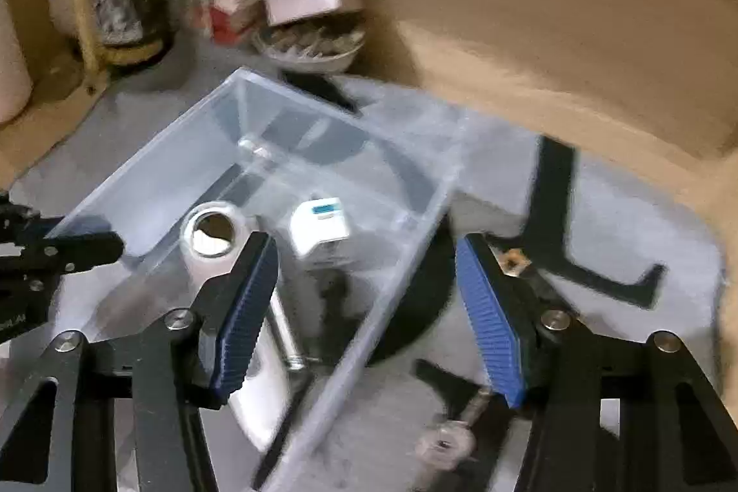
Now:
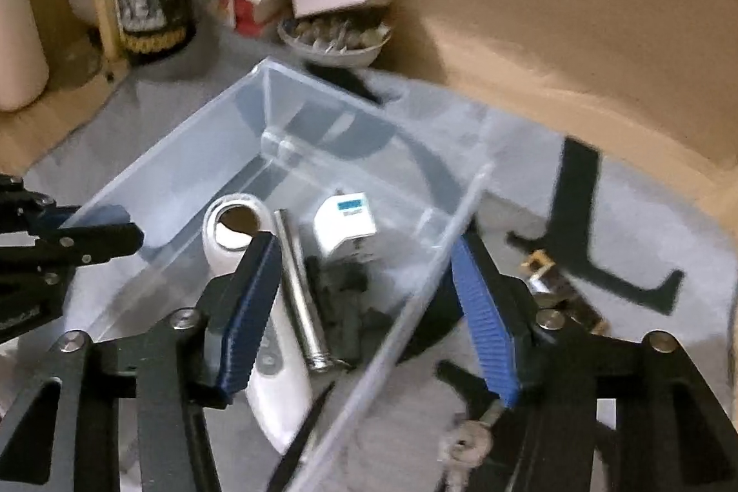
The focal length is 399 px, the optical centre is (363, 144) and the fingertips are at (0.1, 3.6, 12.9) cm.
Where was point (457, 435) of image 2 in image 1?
[438, 434]
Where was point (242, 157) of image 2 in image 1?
[220, 165]
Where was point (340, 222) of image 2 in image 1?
[315, 226]
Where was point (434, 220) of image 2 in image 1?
[407, 222]
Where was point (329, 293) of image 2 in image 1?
[304, 295]
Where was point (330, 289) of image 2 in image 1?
[305, 291]
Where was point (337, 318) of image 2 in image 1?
[313, 320]
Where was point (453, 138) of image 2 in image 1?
[429, 140]
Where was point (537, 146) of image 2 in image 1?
[512, 146]
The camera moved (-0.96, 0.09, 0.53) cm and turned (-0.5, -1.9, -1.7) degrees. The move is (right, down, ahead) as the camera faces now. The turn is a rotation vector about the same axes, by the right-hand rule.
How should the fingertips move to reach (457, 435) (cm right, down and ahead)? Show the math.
In image 1: (438, 434)
Lens distortion: too large to triangulate
Estimated depth ≈ 16.8 cm
Right of the camera ≈ 5.1 cm
Down from the camera ≈ 15.7 cm
Offset = (right, down, depth) − fingertips = (5.1, 15.7, 16.8) − (0.1, 3.6, 12.9) = (5.0, 12.1, 3.9) cm
Would closing now pinch that exact spot? no
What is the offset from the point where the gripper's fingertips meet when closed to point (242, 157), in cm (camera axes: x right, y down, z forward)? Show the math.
In image 1: (220, 165)
Lens distortion: small
Corrected for the turn = (220, 165) rotated by (0.5, 1.9, 1.7) degrees = (234, 157)
Disparity in x = 234 − 242 = -8 px, too small to triangulate
Estimated depth ≈ 27.9 cm
Right of the camera ≈ -8.7 cm
Down from the camera ≈ 0.9 cm
Offset = (right, down, depth) − fingertips = (-8.7, 0.9, 27.9) − (0.1, 3.6, 12.9) = (-8.8, -2.7, 15.0) cm
Would closing now pinch that exact spot? no
